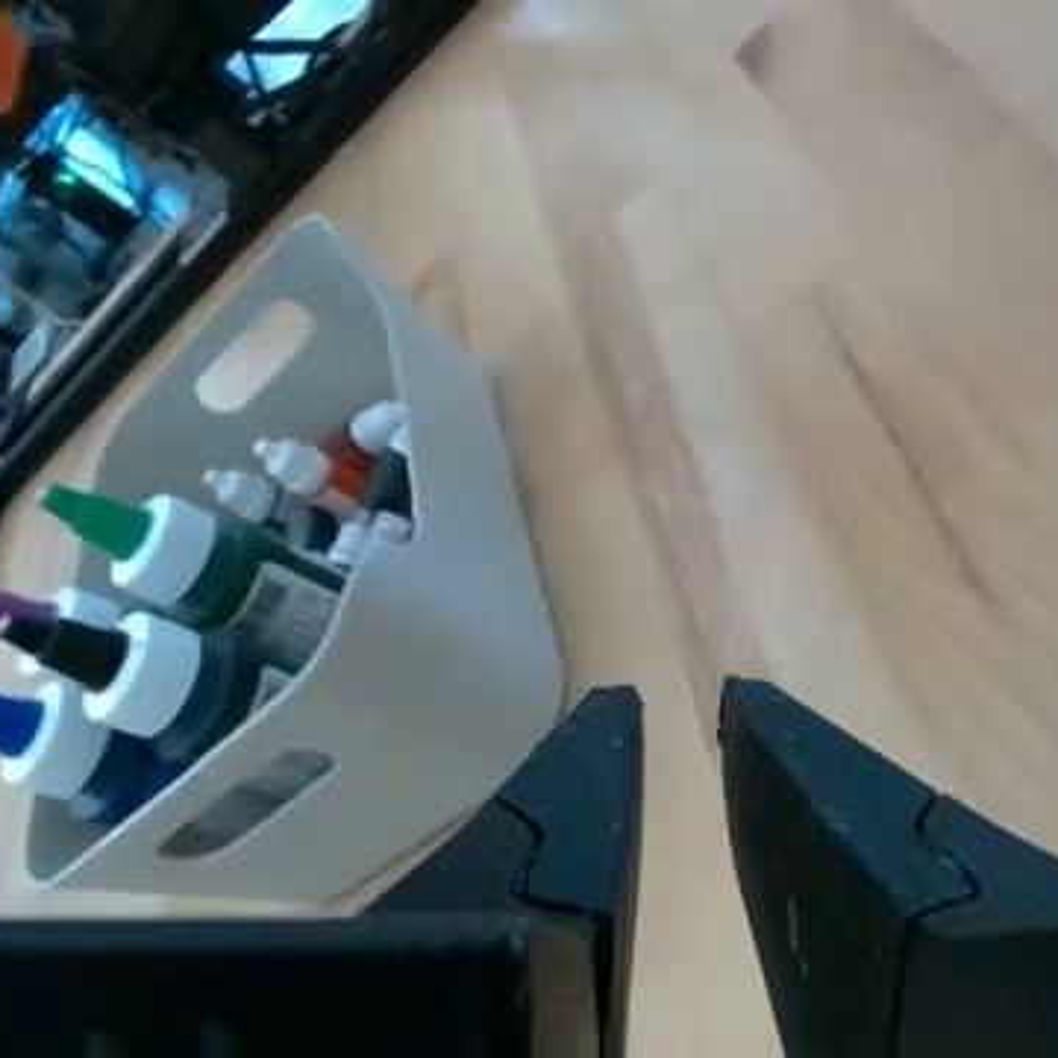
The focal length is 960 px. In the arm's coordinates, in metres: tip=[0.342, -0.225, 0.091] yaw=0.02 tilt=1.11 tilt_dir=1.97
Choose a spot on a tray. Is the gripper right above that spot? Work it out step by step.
Tray: at (407, 636)
Where the gripper would land: (960, 900)
Error right in the picture ≈ -0.091 m
Error up in the picture ≈ 0.059 m
Picture right, in the arm's axes = (cos(yaw), sin(yaw)) = (cos(0.02), sin(0.02)) = (1.000, 0.020)
Picture up, in the arm's axes = (-sin(yaw), cos(yaw)) = (-0.020, 1.000)
Move = error right × picture right + error up × picture up = -0.091 × (1.000, 0.020) + 0.059 × (-0.020, 1.000) = (-0.092, 0.057) m
New position = tip + move = (0.342, -0.225) + (-0.092, 0.057) = (0.250, -0.168) m
Distance to move = √((-0.092)² + 0.057²) = 0.108 m
Lined up (within 0.02 m)? 0.108 ≥ 0.02, so no
